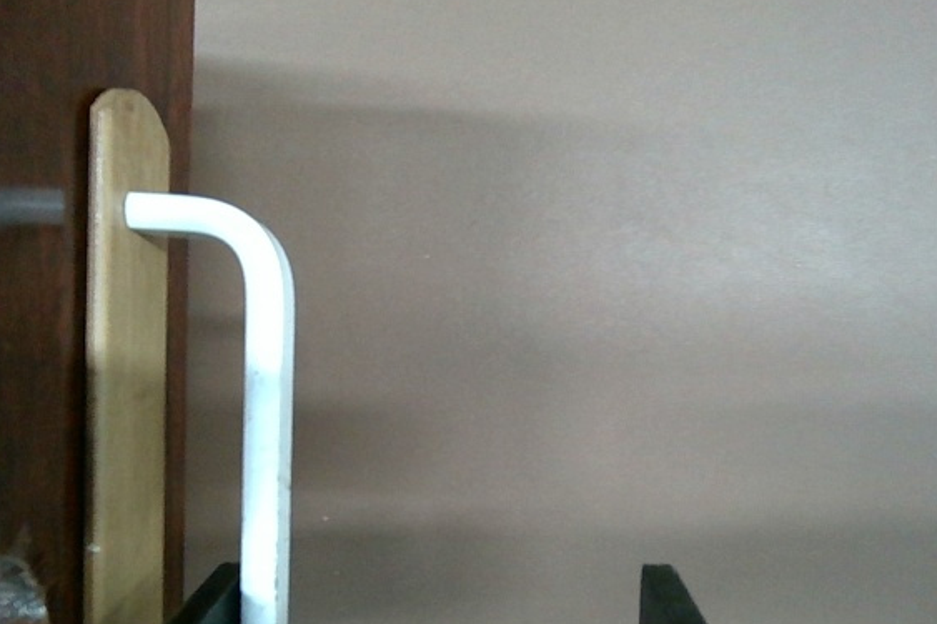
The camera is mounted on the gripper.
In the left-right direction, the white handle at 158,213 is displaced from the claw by 2.4in to the left.
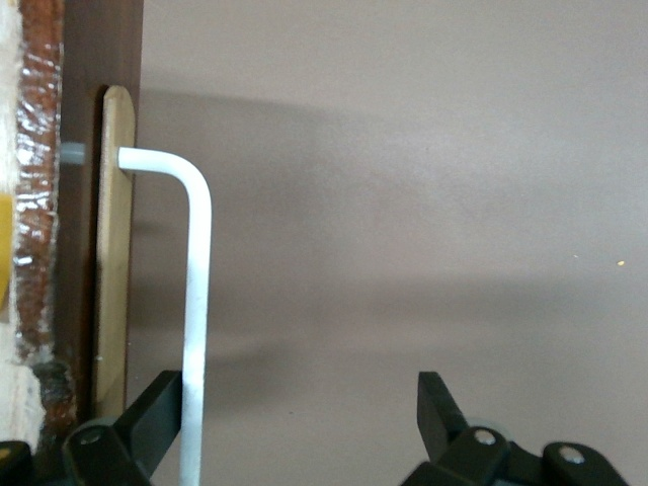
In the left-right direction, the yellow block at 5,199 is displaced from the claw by 3.1in to the left.
